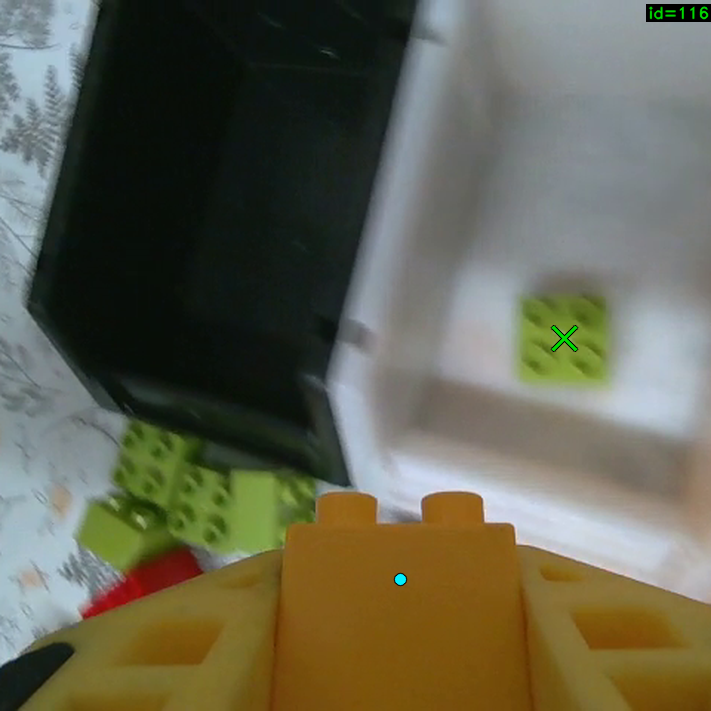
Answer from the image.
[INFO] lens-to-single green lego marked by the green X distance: 201 millimeters
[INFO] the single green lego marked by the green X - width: 31 millimeters
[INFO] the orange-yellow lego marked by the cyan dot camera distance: 77 millimeters
